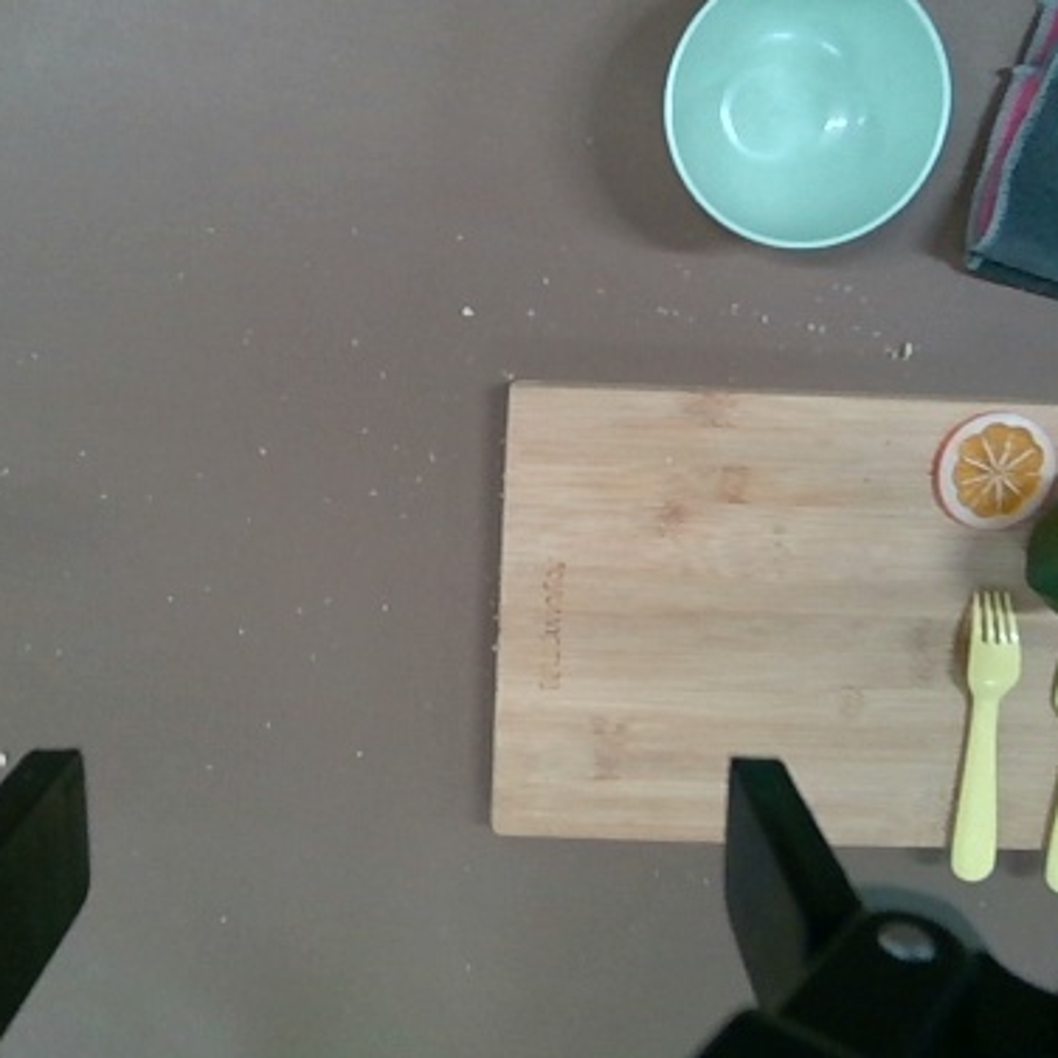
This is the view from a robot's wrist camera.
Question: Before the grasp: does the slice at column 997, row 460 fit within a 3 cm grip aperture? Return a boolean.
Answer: false

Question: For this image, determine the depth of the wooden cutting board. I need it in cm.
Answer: The image puts the wooden cutting board at a depth of 53.4 cm.

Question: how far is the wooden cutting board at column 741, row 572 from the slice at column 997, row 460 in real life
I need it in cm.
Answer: The segment joining the slice at column 997, row 460 and the wooden cutting board at column 741, row 572 has a length of 13.3 cm.

